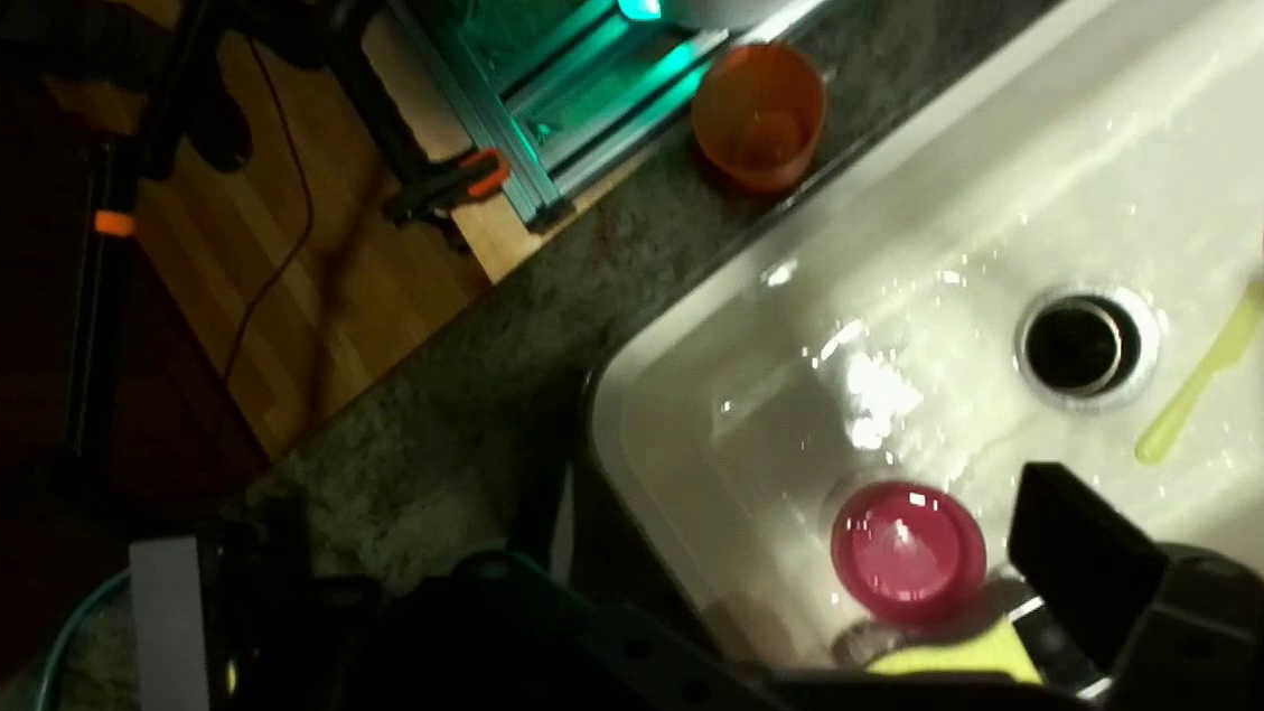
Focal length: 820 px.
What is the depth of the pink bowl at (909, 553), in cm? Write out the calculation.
Real size: about 12.2 cm
Edges: (861, 604), (955, 500)
Size in the image = sqrt((955 - 861)^2 + (604 - 500)^2) = 140 px
Distance = focal length * real size / size in the image = 820 * 12.2 / 140 = 71.5 cm
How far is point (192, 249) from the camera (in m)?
1.693
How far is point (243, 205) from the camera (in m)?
1.659
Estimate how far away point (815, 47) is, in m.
0.543
